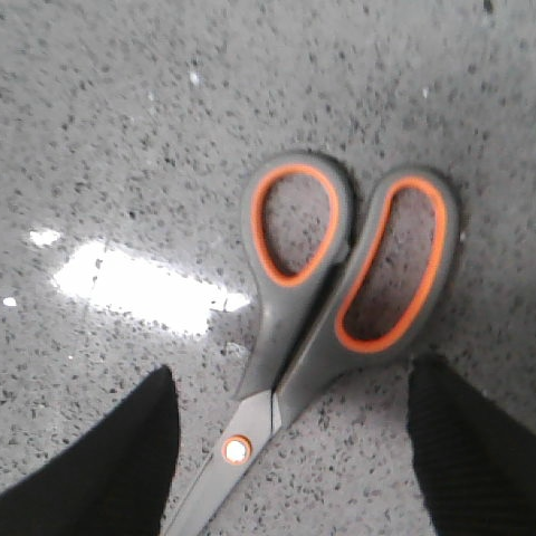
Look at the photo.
Q: How far in the gripper's pointing direction does the scissors at (305, 348) lie beyond the fingertips?
[A] 7.7 centimetres [B] 3.5 centimetres
A: A
Q: Check whether the end effector's approach axis comes within 2 centimetres of the scissors at (305, 348).
[A] No [B] Yes
A: A
